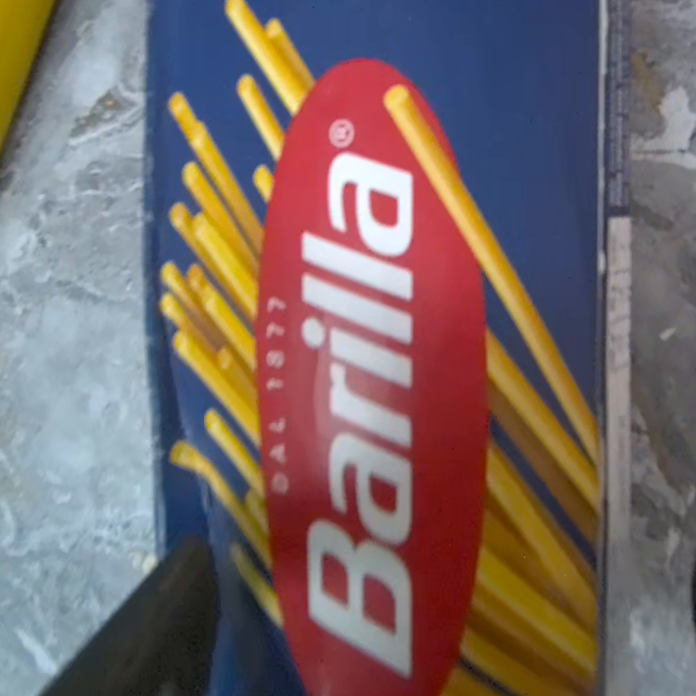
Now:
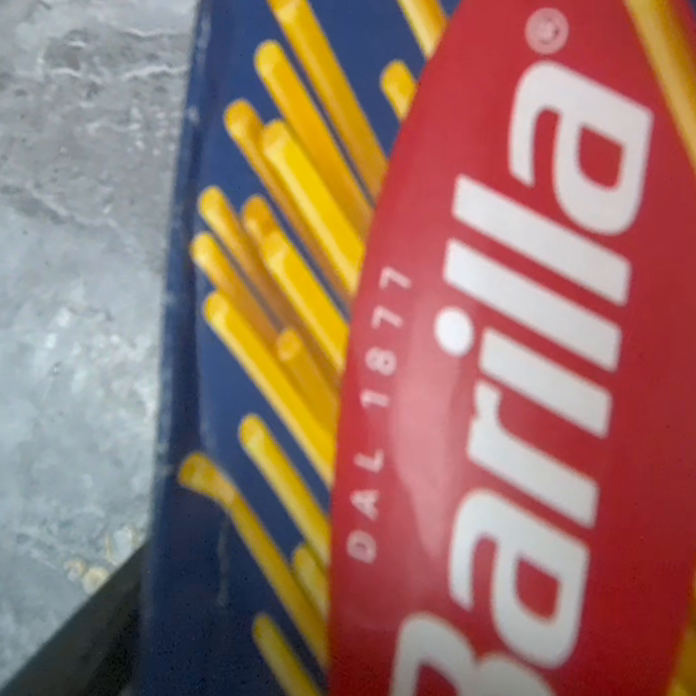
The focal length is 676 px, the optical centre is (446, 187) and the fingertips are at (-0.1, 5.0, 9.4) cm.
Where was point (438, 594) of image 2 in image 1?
[326, 506]
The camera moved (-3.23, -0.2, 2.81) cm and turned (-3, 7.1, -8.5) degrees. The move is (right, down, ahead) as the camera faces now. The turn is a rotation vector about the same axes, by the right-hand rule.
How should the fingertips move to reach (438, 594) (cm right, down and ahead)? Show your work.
Same point in image 1: (326, 506)
Lens distortion: small
Corrected for the turn = (326, 506) rotated by (3, -7.1, 8.5) degrees = (197, 446)
Parallax in x = 197 - 438 = -241 px
Pixels from centre = 197 - 446 = -249 px
Depth = (focal length * move right - pixels from centre * move ahead) / parallax = (676 * (-3.23) - (-249) * 2.81) / (-241) = (-2183.48 - (-699.69)) / (-241) = -1483.79 / (-241) = 6.2 cm
Right of the camera ≈ -0.1 cm
Down from the camera ≈ 3.5 cm
Offset = (right, down, depth) - fingertips = (-0.1, 3.5, 6.2) - (-0.1, 5.0, 9.4) = (0.0, -1.5, -3.2) cm
Would closing now pinch that exact spot? no
